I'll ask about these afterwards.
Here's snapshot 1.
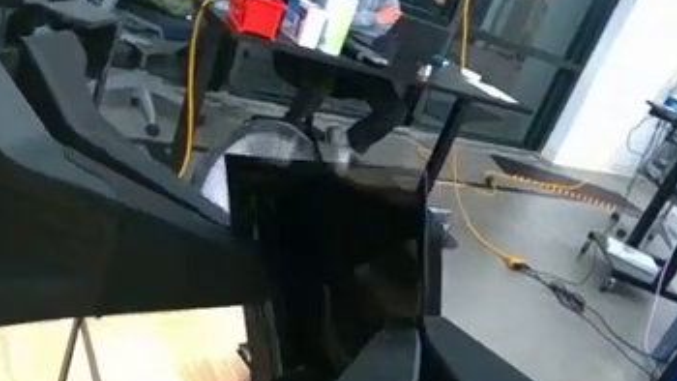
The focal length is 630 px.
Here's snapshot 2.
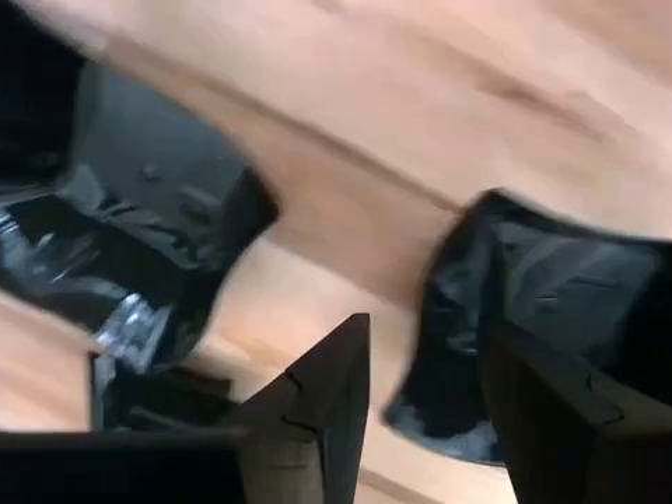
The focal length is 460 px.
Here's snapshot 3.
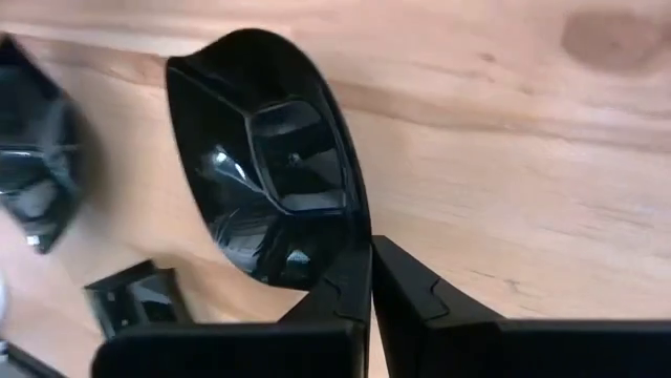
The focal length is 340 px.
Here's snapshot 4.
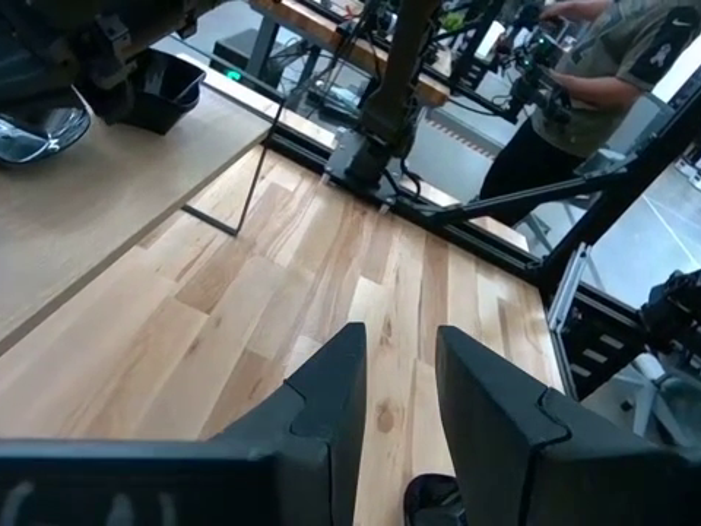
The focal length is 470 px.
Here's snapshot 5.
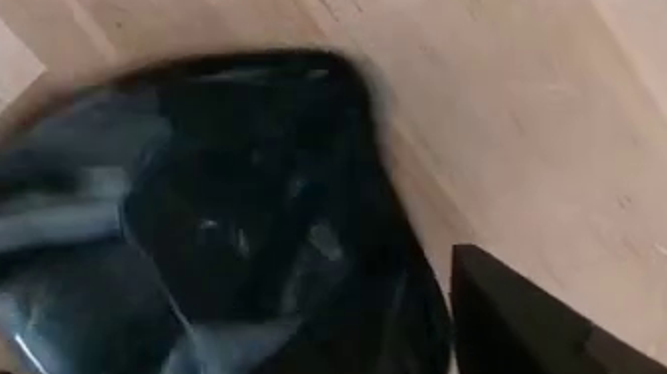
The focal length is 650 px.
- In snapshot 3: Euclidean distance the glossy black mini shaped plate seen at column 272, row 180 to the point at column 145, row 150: 0.3 ft
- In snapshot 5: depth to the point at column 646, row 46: 0.3 ft
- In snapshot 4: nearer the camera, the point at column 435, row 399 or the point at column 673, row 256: the point at column 435, row 399
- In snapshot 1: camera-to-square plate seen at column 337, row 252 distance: 0.4 ft
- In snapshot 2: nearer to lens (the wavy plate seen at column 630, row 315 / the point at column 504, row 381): the point at column 504, row 381
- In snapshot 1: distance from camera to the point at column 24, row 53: 0.5 ft
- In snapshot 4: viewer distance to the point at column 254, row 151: 2.5 ft
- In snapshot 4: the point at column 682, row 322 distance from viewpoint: 2.8 ft
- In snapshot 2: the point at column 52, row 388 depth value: 0.8 ft
